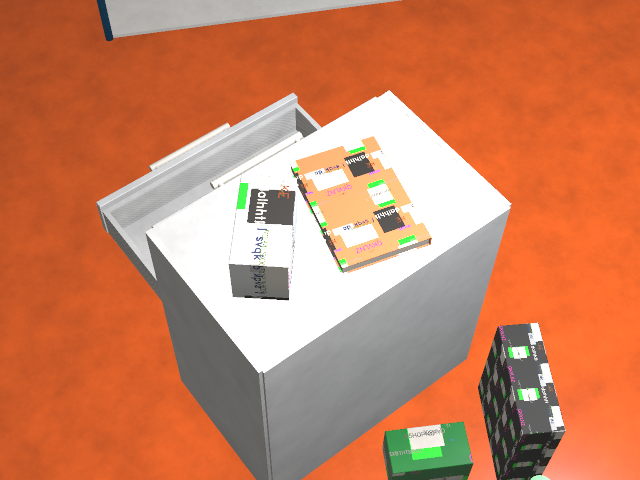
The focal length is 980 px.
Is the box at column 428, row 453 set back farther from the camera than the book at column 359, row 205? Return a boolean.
true

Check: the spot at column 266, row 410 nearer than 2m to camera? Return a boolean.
true

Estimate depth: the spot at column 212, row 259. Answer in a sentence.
Judging by eye, the spot at column 212, row 259 is 1.21m from the camera.

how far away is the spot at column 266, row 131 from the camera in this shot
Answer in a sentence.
The spot at column 266, row 131 sits 1.60m from the camera.

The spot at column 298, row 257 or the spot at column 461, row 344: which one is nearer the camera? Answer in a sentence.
For the spot at column 298, row 257 versus the spot at column 461, row 344, closer to the camera is the spot at column 298, row 257.

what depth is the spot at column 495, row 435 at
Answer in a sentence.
The spot at column 495, row 435 sits 1.48m from the camera.

